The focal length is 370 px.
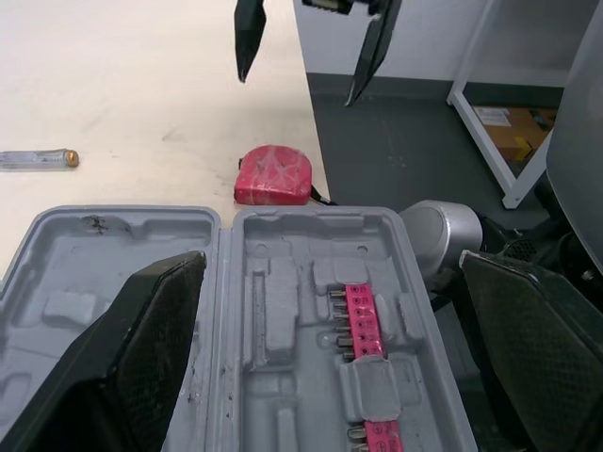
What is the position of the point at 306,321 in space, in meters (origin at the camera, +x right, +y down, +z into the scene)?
(0.001, 0.057, 0.222)

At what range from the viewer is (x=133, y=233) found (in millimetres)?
250

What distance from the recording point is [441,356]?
8.21 inches

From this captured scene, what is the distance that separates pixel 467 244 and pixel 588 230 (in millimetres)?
107

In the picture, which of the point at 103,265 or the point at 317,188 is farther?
the point at 317,188

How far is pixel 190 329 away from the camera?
0.285 feet

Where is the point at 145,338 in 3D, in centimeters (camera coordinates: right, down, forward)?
(-2.8, 2.0, 6.4)

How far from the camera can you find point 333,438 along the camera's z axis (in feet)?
0.615

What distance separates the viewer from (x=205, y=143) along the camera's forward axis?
1.104 ft

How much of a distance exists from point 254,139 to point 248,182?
7.8 centimetres

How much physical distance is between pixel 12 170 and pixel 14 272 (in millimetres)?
125

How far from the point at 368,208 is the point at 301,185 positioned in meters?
0.054

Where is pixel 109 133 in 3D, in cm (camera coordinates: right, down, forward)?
(-17.6, -8.4, 33.3)

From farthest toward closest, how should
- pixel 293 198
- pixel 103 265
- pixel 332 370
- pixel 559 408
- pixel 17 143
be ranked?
1. pixel 17 143
2. pixel 293 198
3. pixel 103 265
4. pixel 332 370
5. pixel 559 408

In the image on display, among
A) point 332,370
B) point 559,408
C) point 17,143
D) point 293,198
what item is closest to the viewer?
point 559,408

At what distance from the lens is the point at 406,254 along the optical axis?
0.817 ft

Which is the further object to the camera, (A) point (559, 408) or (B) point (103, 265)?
(B) point (103, 265)

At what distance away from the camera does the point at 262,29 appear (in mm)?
243

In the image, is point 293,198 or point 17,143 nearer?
point 293,198

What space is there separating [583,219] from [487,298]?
0.763 ft

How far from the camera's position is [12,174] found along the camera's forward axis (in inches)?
11.42

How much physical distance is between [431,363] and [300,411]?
0.078 meters

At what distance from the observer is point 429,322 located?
0.221 m
